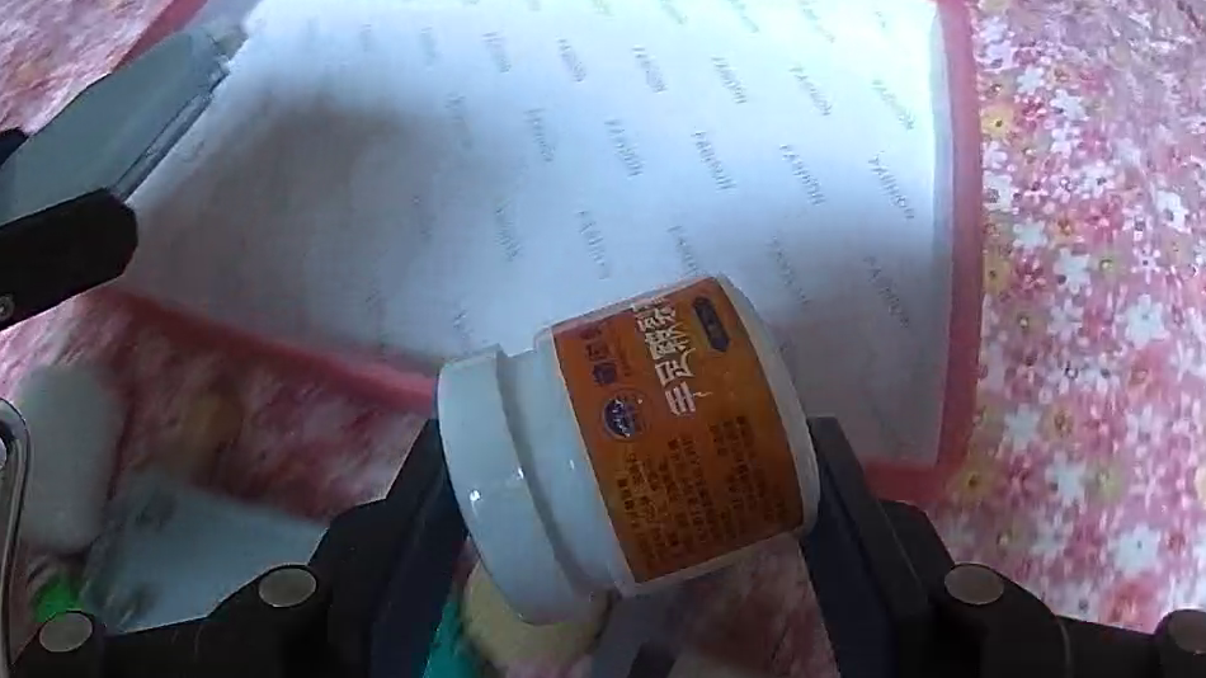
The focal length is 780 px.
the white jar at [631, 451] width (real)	4.3 centimeters
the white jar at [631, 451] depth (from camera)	8.9 centimeters
